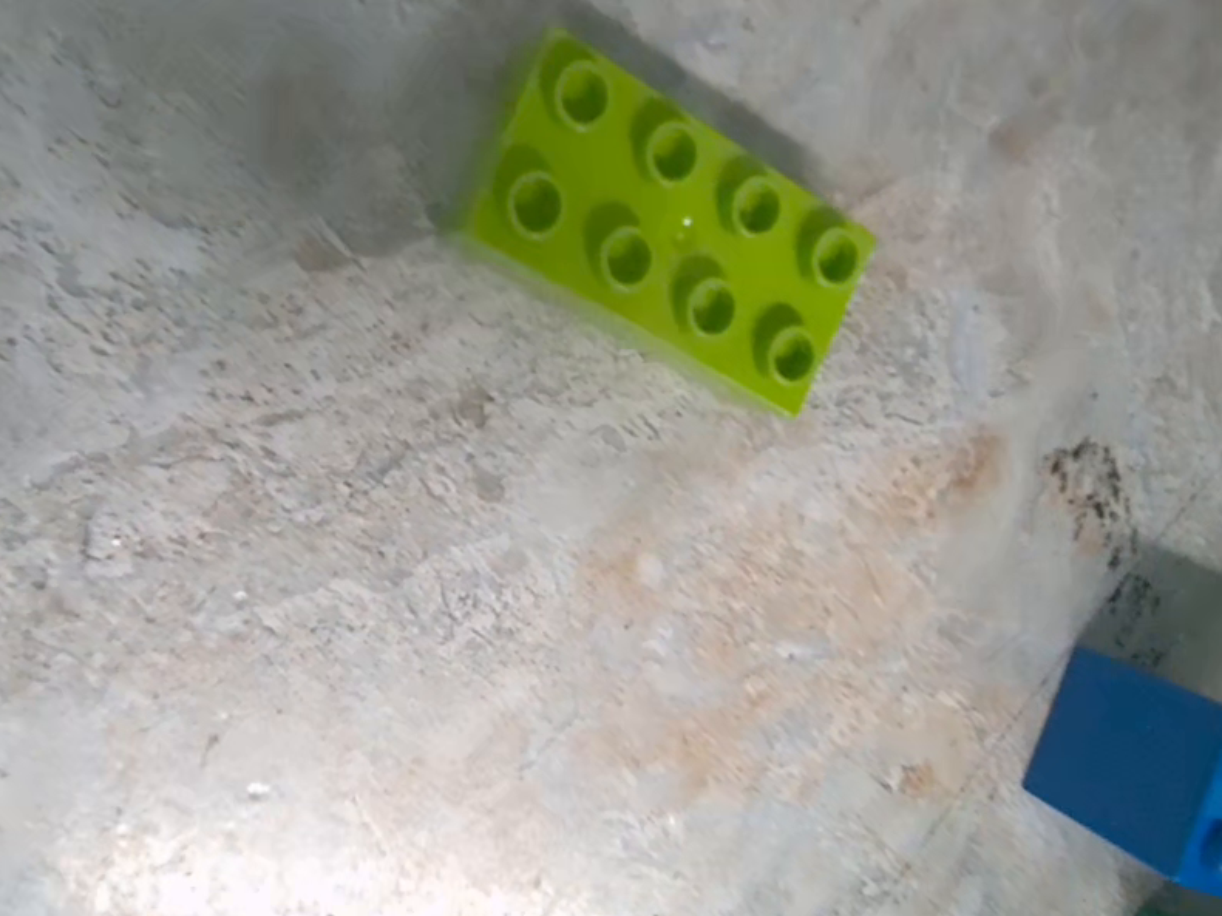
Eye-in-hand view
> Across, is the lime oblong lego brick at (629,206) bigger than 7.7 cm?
no
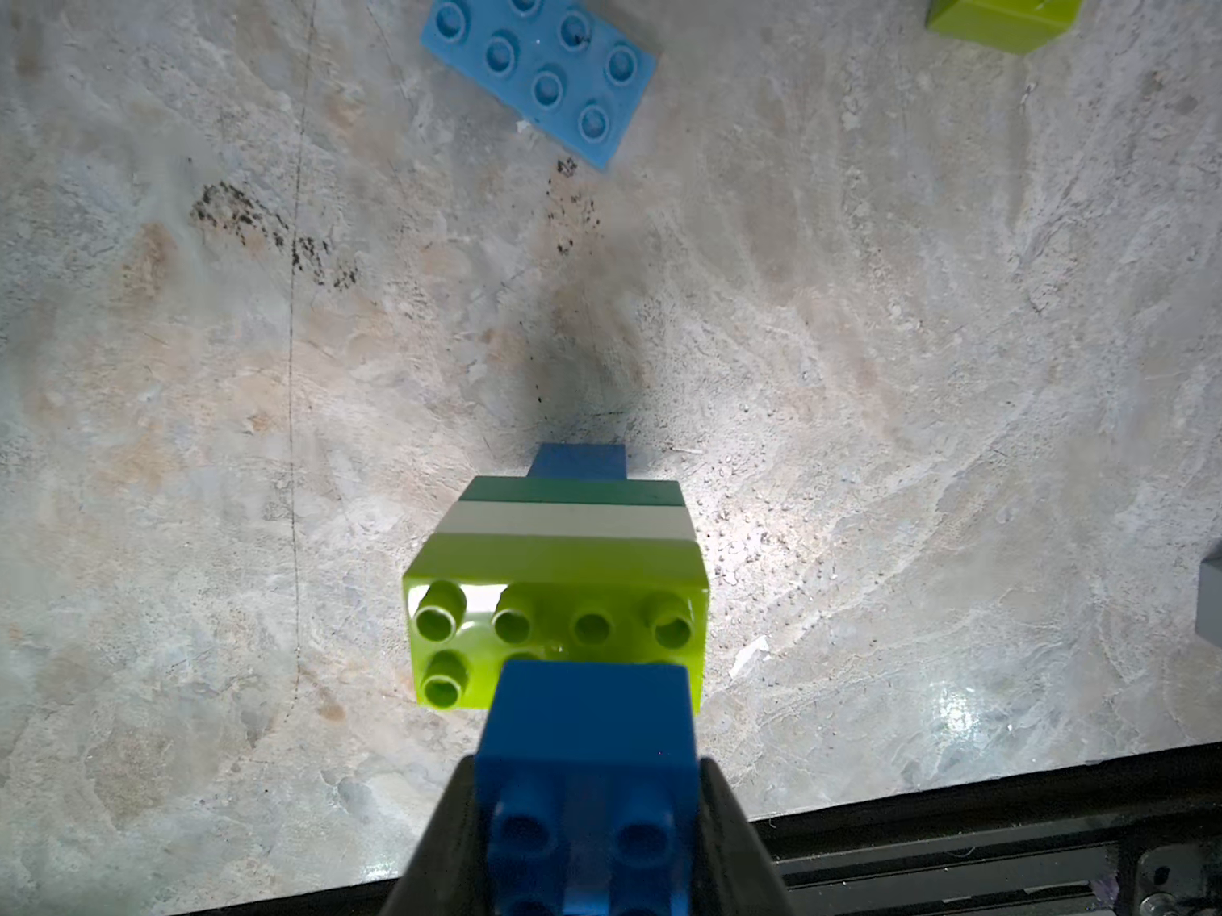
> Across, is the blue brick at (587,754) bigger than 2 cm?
yes
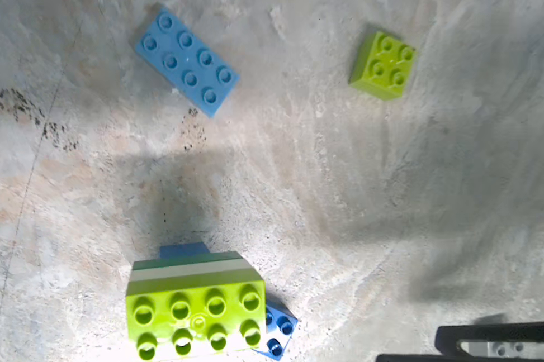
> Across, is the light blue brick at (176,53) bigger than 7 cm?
no
